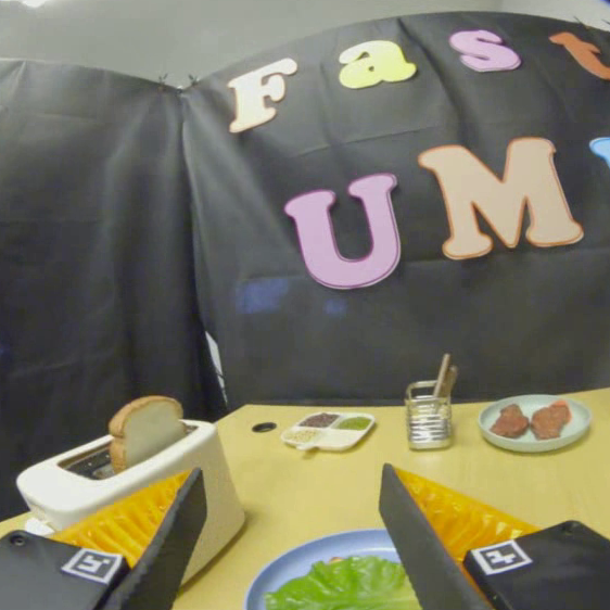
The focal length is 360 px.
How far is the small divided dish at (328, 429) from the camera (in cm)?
70.7
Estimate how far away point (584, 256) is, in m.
0.61
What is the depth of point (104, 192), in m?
0.83
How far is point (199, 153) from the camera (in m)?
1.06
